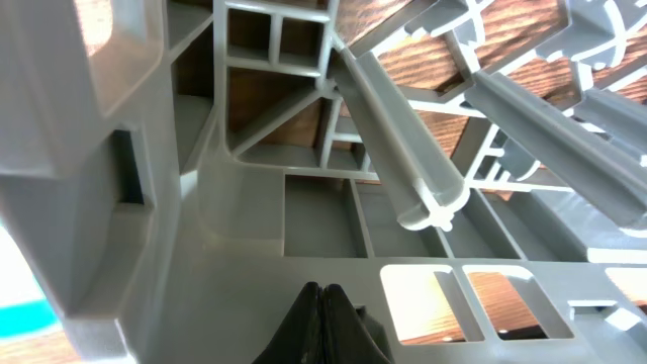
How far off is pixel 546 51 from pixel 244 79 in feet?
0.437

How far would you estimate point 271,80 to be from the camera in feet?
0.479

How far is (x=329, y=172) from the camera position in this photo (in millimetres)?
166

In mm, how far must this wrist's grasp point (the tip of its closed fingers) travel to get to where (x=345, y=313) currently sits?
23

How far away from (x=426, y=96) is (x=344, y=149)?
1.90 inches

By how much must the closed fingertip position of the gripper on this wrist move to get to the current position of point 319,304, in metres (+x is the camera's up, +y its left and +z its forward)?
(0.004, 0.000, -0.014)

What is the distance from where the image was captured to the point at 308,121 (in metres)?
0.162

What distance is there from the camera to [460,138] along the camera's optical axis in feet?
0.582

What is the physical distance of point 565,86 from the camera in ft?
0.542

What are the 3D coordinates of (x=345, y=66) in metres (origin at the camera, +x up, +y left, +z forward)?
(0.046, -0.010, 0.131)

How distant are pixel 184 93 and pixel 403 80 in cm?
10.1

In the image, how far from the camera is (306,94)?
145 millimetres

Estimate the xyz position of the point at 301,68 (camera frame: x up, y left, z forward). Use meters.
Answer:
(0.047, 0.008, 0.137)

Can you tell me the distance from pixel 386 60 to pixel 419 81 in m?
0.020

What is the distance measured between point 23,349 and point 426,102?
1.012ft

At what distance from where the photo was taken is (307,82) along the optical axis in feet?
0.481

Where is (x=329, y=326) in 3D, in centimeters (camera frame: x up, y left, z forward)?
(-3.1, -0.2, 6.9)

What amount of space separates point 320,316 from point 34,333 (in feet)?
0.715

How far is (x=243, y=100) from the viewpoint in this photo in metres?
0.151

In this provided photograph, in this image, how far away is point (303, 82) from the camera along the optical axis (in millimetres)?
147
